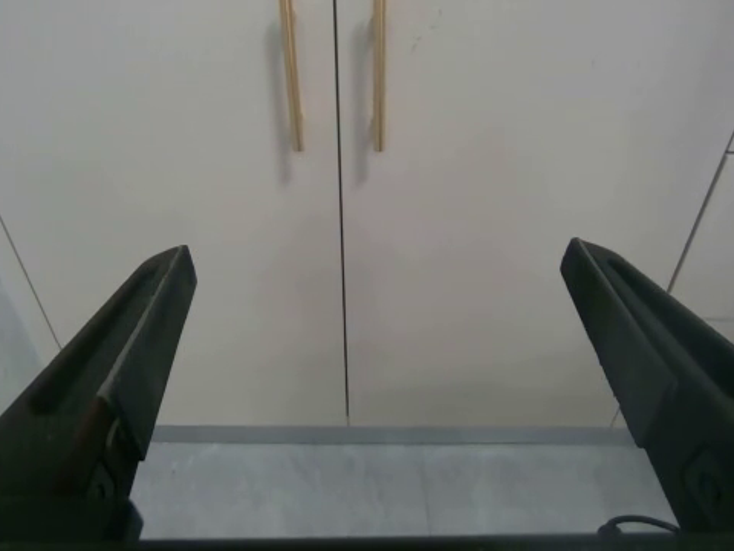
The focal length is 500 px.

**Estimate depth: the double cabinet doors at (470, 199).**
54.8 cm

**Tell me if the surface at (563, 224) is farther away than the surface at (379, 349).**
nope

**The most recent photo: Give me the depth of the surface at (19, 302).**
61.1 cm

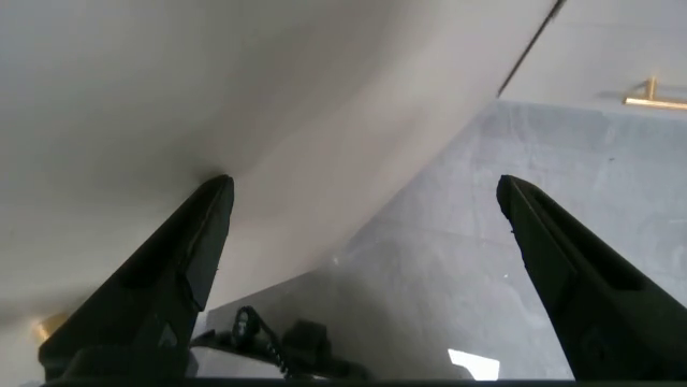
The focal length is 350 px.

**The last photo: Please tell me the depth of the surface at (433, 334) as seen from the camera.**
63.7 cm

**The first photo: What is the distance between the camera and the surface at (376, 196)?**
54.4 cm

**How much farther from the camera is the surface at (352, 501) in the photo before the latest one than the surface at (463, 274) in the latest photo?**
12.0 cm

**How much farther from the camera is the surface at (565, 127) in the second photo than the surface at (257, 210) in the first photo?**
8.3 cm

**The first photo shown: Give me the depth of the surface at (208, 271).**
59.3 cm

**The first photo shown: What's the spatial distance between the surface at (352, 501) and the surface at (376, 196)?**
48.5 cm

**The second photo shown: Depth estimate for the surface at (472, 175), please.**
66.3 cm

